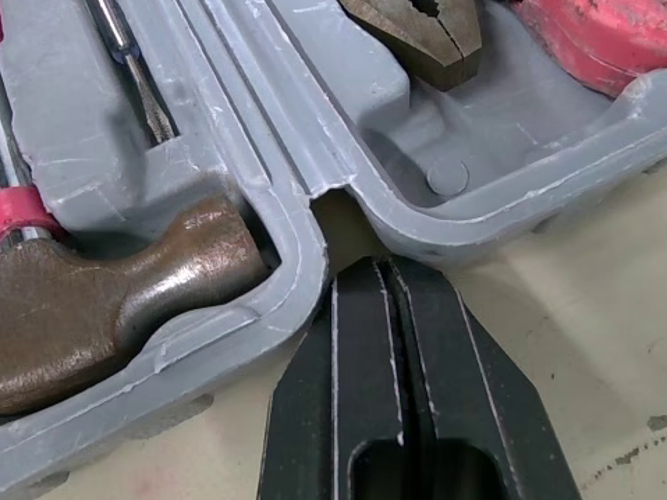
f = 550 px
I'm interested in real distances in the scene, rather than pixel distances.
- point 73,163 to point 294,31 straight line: 4.7 cm
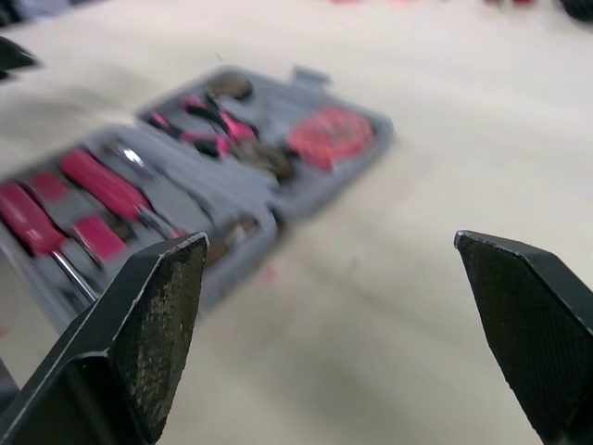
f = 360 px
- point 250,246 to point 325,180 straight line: 6.9 cm
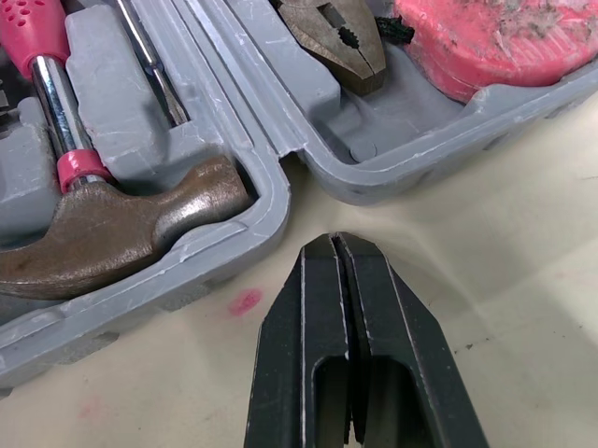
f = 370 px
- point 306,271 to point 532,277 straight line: 6.5 cm
